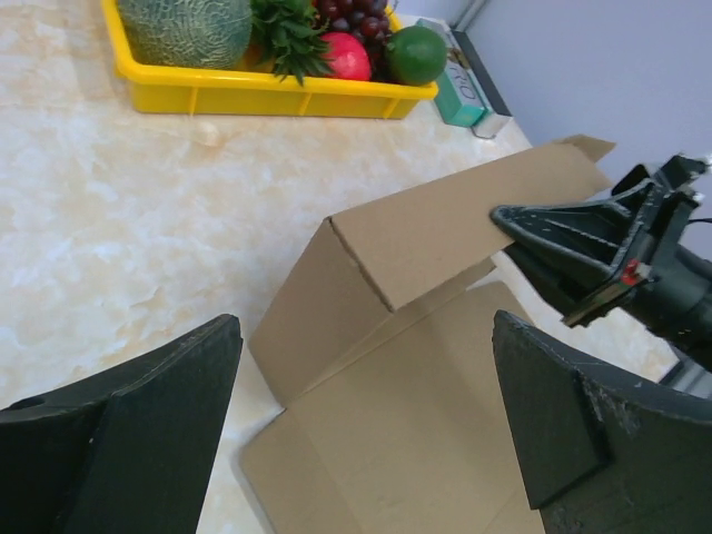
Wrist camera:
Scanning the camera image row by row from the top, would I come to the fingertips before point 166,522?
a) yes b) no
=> a
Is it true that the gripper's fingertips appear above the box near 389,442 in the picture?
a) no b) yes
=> b
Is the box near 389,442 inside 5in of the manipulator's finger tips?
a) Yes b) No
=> b
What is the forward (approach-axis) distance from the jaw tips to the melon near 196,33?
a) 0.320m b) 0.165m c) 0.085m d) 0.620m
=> a
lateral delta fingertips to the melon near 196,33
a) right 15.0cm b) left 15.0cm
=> b
